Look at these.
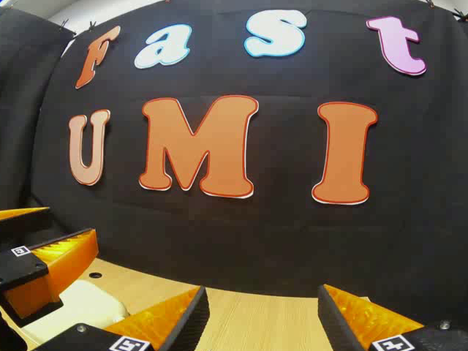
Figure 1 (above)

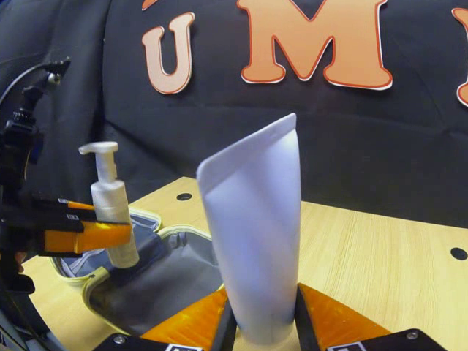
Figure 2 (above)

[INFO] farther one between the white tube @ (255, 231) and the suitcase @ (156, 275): suitcase
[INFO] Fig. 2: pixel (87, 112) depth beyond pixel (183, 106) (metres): 0.177
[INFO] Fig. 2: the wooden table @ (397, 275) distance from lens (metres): 0.365
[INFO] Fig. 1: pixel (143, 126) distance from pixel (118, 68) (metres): 0.342
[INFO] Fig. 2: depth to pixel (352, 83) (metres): 0.437
